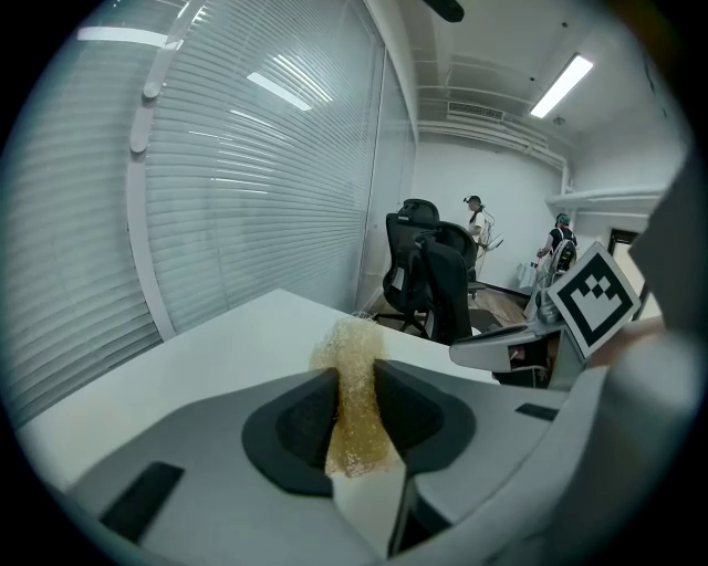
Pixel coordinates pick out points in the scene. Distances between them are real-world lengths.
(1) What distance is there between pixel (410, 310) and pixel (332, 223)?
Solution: 814 mm
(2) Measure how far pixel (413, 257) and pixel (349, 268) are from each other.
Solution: They're about 452 mm apart.
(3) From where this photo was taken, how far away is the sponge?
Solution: That's 97 mm.
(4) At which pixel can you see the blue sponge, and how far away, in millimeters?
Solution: This image doesn't seem to have a blue sponge in it.
